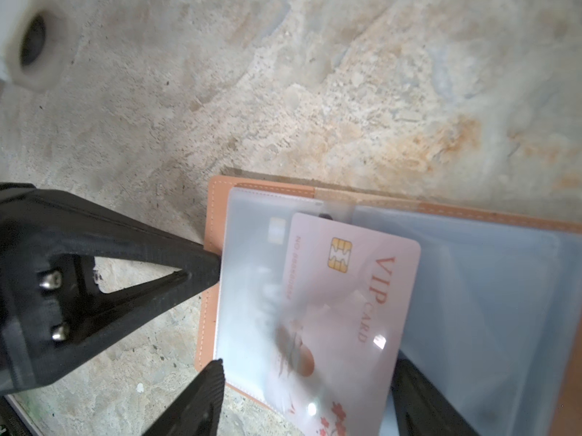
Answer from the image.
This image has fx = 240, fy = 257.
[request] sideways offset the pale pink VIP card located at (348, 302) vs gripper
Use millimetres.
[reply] right: 16 millimetres
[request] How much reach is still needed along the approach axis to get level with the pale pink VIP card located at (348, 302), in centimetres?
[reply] 0.9 centimetres
